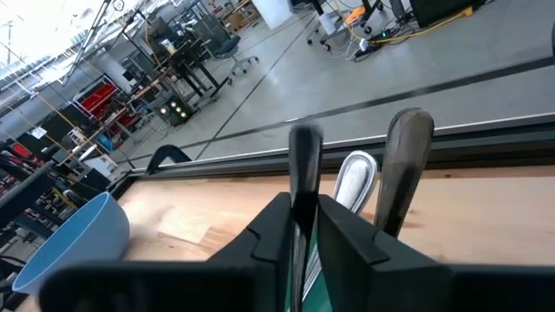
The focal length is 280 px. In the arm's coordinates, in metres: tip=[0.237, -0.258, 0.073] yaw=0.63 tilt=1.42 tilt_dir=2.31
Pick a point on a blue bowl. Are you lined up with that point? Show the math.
Blue bowl: at (89, 238)
Spot straight below the gripper: (393, 308)
Gap right in the picture ≈ -0.305 m
Gap up in the picture ≈ 0.155 m
Picture right, in the arm's axes = (cos(yaw), sin(yaw)) = (cos(0.63), sin(0.63)) = (0.808, 0.589)
Picture up, in the arm's axes = (-sin(yaw), cos(yaw)) = (-0.589, 0.808)
Move = gap right × picture right + gap up × picture up = -0.305 × (0.808, 0.589) + 0.155 × (-0.589, 0.808) = (-0.338, -0.054) m
Target = tip + move = (0.237, -0.258) + (-0.338, -0.054) = (-0.101, -0.312) m
Distance to move = √((-0.338)² + (-0.054)²) = 0.342 m
Lined up (within 0.02 m)? 0.342 ≥ 0.02, so no
